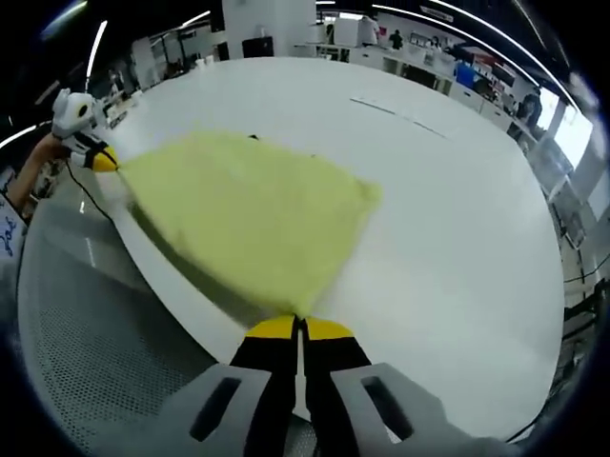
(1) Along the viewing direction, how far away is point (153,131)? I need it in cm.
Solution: 40.7
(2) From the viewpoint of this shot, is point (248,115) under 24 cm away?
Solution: no
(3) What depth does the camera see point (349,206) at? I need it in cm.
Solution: 22.8
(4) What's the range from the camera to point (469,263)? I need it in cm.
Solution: 18.5
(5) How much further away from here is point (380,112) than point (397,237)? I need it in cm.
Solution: 18.8
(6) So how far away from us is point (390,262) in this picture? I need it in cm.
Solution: 19.4
